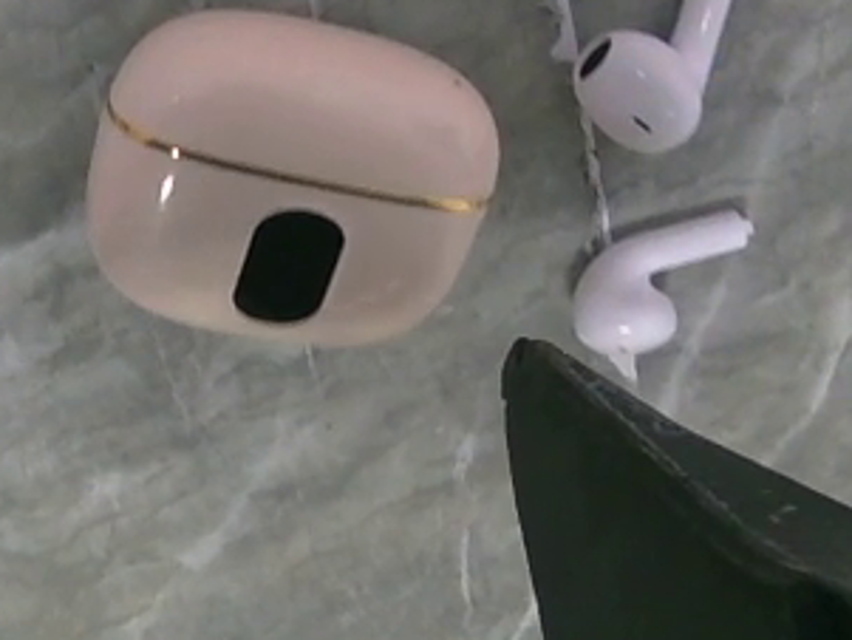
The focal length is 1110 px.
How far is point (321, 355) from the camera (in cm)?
18.5
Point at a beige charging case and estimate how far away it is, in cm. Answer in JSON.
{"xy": [290, 182], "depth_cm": 14.0}
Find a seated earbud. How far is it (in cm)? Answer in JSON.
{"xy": [643, 83], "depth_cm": 15.1}
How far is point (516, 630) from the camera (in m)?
0.23
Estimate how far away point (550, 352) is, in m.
0.14
